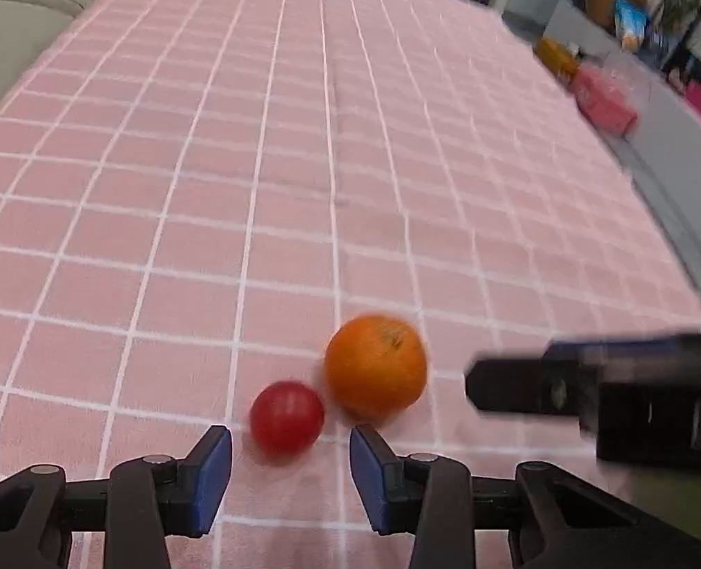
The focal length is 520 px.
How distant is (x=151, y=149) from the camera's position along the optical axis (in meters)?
0.298

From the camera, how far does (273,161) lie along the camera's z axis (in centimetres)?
32.3

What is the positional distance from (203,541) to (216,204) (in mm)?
182

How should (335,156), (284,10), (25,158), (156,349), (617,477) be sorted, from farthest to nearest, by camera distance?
(284,10) > (335,156) > (25,158) > (617,477) > (156,349)

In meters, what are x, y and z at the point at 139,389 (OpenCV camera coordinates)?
(-0.086, 0.043, 0.195)

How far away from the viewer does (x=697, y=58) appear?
171.9 centimetres

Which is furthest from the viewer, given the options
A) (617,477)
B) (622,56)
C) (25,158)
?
(622,56)

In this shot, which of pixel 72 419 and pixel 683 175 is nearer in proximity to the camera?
pixel 72 419

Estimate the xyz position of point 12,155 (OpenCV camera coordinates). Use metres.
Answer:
(-0.205, -0.084, 0.261)

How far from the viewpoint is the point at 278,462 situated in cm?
19.4

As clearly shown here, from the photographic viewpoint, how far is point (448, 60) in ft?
1.850

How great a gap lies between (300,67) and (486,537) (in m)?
0.395

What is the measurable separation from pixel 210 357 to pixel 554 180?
13.96 inches

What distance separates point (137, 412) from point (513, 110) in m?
0.485

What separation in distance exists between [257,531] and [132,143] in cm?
24.4

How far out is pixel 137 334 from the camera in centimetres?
21.1

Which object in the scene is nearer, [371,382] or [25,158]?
[371,382]

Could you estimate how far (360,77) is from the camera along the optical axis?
449 mm

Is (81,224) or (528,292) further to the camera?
(528,292)

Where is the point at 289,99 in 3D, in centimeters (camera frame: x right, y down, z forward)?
(-4.5, -14.5, 38.4)

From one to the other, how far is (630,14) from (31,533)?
100.79 inches

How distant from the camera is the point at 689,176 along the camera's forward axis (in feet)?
5.006

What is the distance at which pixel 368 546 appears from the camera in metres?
0.181
